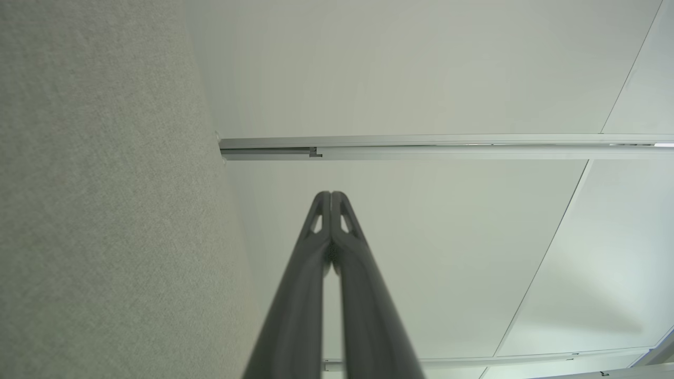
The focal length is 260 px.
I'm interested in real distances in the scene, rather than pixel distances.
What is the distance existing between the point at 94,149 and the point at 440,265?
0.799 metres

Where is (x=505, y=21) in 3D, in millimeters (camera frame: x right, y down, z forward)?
(314, -297, 457)

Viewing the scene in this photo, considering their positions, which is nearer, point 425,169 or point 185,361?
point 185,361

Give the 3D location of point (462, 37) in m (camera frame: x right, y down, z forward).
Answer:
(0.236, -0.270, 0.466)

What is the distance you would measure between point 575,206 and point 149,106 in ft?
3.053

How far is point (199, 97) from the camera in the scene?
303mm

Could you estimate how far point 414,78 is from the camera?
1.640ft

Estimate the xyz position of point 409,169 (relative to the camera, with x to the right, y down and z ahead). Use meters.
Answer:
(0.178, -0.029, 0.611)

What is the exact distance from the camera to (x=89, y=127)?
15.9 centimetres

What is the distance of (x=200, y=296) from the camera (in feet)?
0.943

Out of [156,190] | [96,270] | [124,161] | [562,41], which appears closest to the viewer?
[96,270]

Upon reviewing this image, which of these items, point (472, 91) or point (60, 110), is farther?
point (472, 91)

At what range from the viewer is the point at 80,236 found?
151mm

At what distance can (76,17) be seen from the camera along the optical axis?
149mm

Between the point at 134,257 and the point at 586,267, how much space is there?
111.8 centimetres

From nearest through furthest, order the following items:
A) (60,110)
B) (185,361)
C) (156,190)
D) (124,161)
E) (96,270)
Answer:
1. (60,110)
2. (96,270)
3. (124,161)
4. (156,190)
5. (185,361)

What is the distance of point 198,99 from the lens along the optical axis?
0.984 feet

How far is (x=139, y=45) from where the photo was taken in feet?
0.673

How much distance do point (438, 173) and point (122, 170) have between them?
1.915 feet

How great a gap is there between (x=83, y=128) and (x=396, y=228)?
631 millimetres

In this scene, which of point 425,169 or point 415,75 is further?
point 425,169

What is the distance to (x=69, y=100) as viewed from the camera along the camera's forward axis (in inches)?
5.73

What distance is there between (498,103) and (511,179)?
0.203 m
